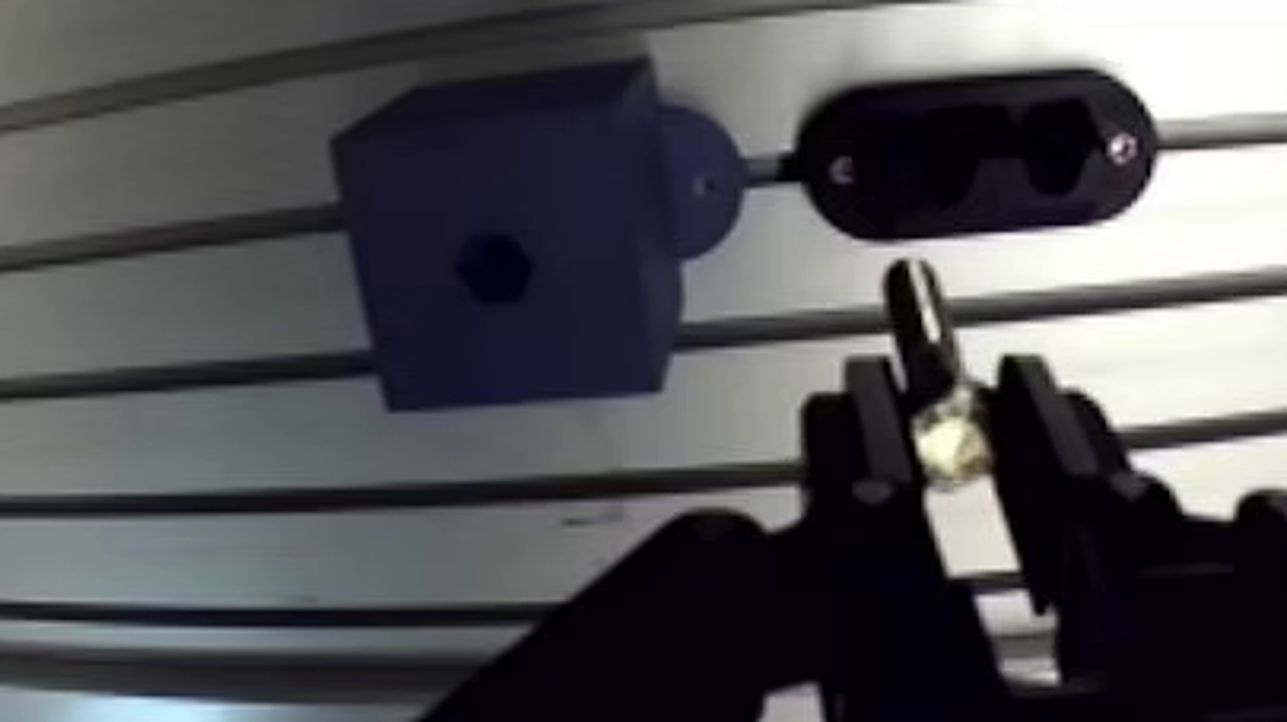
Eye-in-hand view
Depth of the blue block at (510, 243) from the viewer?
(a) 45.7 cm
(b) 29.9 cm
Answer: b
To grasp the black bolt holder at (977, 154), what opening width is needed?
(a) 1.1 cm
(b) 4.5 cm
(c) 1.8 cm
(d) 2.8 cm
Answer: b
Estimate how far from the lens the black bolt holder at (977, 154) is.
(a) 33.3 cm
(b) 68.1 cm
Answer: a
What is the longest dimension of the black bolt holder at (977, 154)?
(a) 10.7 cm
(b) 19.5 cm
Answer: a
